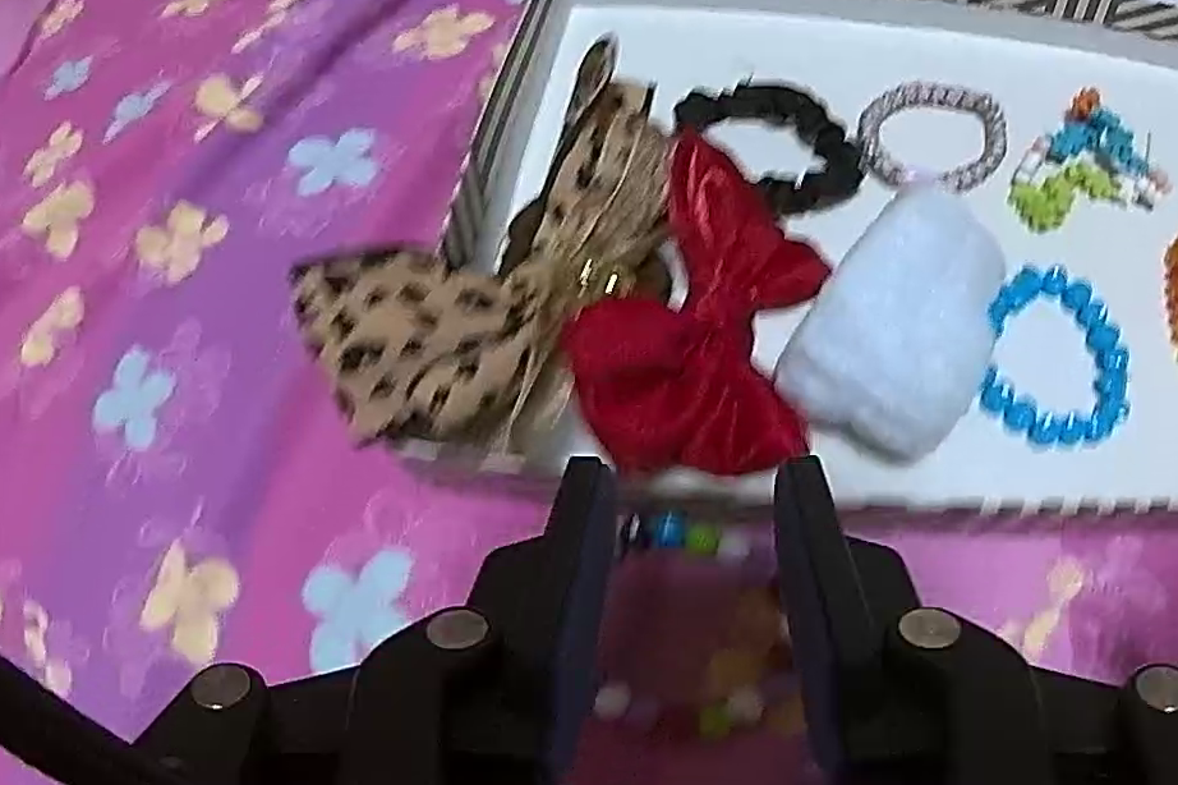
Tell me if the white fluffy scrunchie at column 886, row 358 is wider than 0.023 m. yes
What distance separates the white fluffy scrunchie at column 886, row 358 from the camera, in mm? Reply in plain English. The white fluffy scrunchie at column 886, row 358 appears at a camera distance of 196 mm.
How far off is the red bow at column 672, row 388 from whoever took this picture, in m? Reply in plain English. The distance from the camera to the red bow at column 672, row 388 is 0.215 m.
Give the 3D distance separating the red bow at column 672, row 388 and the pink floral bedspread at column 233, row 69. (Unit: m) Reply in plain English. The distance separating the red bow at column 672, row 388 and the pink floral bedspread at column 233, row 69 is roughly 0.262 m.
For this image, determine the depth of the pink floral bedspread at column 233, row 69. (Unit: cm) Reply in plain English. The estimated depth of the pink floral bedspread at column 233, row 69 from the camera is 30.9 cm.
